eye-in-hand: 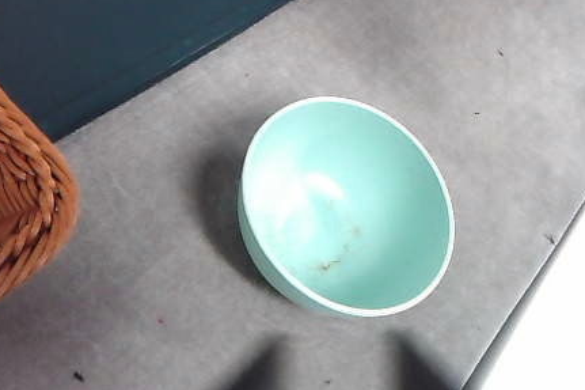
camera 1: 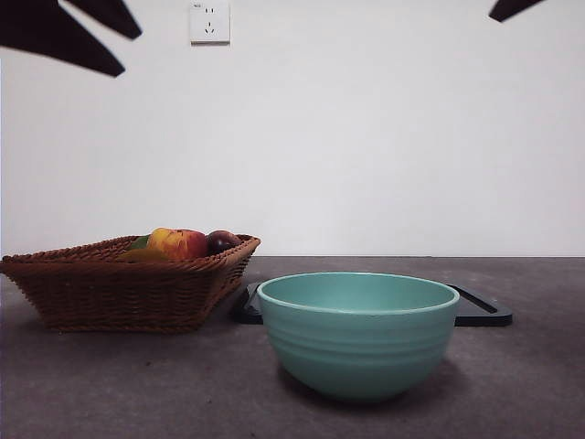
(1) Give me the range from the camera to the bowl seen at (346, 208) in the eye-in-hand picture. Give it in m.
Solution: 0.373m
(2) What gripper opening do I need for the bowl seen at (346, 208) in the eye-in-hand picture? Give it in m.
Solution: 0.118m
